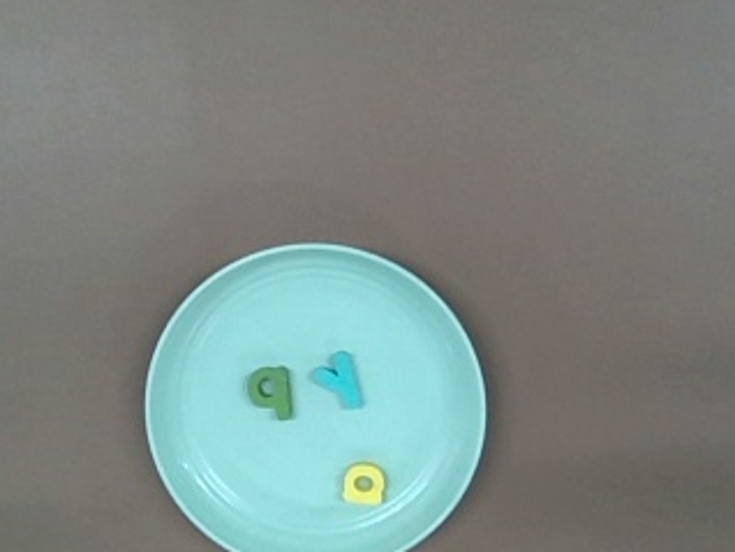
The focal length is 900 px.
### For the log: distance between point x=625, y=359 and point x=574, y=460? Report lengths in metres. Reply in plain English.
About 0.069 meters apart.

### Next, the distance between point x=421, y=188 and point x=634, y=8. Report lengths in metres. Reply in plain English.
Just about 0.157 meters.

### Tell me the distance from the viewpoint to point x=514, y=548. Report lengths in metres. Reply in plain English.
The camera is 0.550 meters from point x=514, y=548.

### is point x=574, y=460 closer than 0.2 meters to the camera
no

### Give me the depth of point x=634, y=8. Report lengths in metres. Reply in plain English.
Close to 0.513 meters.

### What is the depth value of point x=266, y=289? Report lengths in metres. Reply in plain English.
Approximately 0.529 meters.

